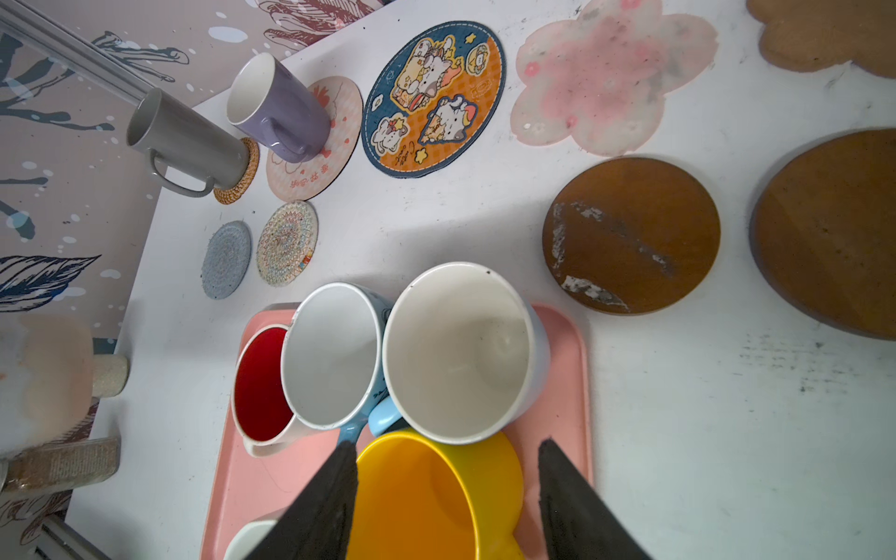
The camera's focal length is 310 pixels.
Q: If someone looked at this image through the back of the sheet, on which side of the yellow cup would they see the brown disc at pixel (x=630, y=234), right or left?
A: left
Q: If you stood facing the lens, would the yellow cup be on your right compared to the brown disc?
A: yes
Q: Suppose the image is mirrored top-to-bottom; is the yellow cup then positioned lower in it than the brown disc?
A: no
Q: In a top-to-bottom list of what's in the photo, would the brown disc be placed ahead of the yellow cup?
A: yes
